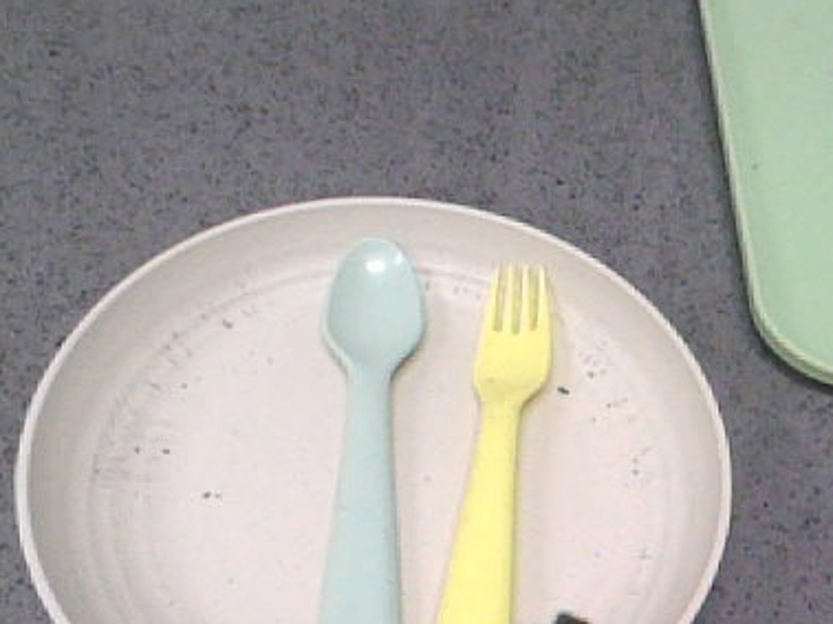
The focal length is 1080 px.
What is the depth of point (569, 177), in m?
0.42
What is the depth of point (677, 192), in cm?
42.4
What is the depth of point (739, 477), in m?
0.35
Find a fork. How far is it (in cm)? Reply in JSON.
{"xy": [512, 351], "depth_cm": 36.0}
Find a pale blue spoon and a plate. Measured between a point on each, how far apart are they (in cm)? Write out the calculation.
Pale blue spoon: pixel (375, 318), depth ≈ 35.6 cm
Plate: pixel (184, 420), depth ≈ 33.6 cm
Offset in the image plane ≈ 6.6 cm
Depth offset = 35.6 - 33.6 = 2.0 cm
Distance = √(offset in the image plane² + depth offset²) = √(6.6² + 2.0²) = 6.9 cm
